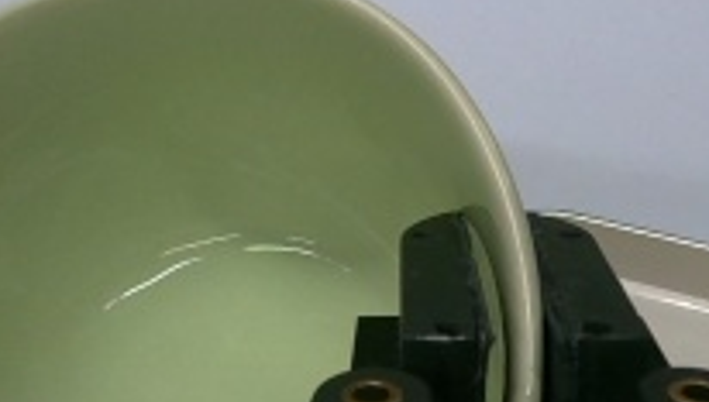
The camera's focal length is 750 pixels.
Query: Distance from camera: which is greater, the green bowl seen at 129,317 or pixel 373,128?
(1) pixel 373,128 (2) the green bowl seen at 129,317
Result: 2
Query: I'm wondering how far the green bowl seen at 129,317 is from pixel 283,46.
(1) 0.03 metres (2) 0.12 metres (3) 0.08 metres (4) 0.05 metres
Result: 3
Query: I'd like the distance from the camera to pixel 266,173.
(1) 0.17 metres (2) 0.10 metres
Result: 1
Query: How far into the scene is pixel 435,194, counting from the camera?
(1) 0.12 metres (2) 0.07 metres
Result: 1
